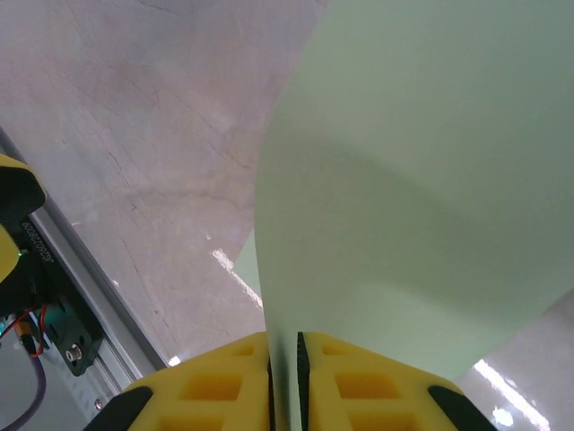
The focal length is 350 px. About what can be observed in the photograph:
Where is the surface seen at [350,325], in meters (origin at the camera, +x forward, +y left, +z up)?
(0.139, -0.027, -0.043)

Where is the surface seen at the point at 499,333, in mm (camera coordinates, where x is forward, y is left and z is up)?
(110, -68, -37)

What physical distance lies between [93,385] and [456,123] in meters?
0.332

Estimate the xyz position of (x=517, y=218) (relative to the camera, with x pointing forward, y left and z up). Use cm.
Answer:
(10.1, -6.8, -0.1)

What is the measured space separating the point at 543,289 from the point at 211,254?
137 millimetres

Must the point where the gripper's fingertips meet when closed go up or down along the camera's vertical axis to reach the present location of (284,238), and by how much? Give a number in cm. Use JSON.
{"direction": "up", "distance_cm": 2.6}

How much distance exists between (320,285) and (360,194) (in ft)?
0.135

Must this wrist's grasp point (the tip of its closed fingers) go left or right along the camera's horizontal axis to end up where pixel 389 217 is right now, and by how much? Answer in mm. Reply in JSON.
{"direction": "right", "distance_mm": 36}

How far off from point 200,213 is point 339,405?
0.444 ft

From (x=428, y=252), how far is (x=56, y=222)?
30.1 cm

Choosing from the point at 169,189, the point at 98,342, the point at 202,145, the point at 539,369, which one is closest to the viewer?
the point at 539,369

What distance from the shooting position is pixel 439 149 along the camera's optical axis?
0.109 m

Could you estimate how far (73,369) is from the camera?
0.978 feet

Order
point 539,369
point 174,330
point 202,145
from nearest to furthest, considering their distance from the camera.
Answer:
point 539,369 → point 202,145 → point 174,330

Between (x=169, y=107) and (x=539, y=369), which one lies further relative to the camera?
(x=169, y=107)

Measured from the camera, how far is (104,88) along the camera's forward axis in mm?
204

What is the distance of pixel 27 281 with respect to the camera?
11.22 inches

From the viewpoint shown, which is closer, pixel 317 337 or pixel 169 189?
pixel 317 337

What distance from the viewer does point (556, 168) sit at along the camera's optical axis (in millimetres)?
94

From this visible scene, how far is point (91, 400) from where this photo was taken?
305 mm

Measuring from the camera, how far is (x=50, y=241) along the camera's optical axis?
292 millimetres

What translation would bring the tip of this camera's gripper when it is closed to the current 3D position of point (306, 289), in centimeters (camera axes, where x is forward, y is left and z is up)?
(5.5, -0.8, 0.5)

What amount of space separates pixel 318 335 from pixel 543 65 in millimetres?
90

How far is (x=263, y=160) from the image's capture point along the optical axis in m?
0.148

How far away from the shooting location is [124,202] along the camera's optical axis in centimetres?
21.6

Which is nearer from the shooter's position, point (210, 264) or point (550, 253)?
point (550, 253)

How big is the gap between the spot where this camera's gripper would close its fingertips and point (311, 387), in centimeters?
3.0
